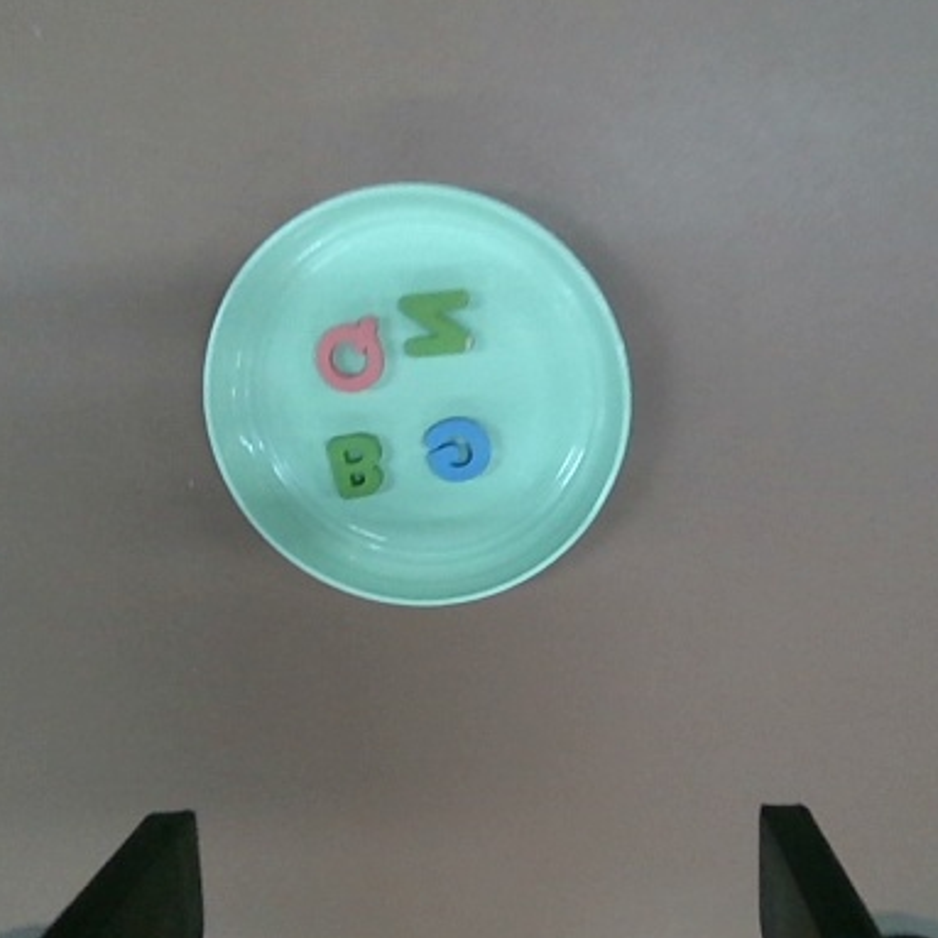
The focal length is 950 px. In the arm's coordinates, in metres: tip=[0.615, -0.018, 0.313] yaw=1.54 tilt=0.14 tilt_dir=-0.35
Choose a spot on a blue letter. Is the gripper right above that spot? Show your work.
Blue letter: at (459, 449)
Spot straight below the gripper: (541, 444)
Error right in the picture: about -0.040 m
Error up in the picture: about -0.001 m
Picture right, in the arm's axes = (cos(yaw), sin(yaw)) = (cos(1.54), sin(1.54)) = (0.031, 1.000)
Picture up, in the arm's axes = (-sin(yaw), cos(yaw)) = (-1.000, 0.031)
Move = error right * picture right + error up * picture up = -0.040 * (0.031, 1.000) + (-0.001) * (-1.000, 0.031) = (0.000, -0.040) m
New position = tip + move = (0.615, -0.018) + (0.000, -0.040) = (0.615, -0.058) m
Distance to move = sqrt(0.000^2 + (-0.040)^2) = 0.040 m
Lined up (within 0.02 m)? 0.040 >= 0.02, so no
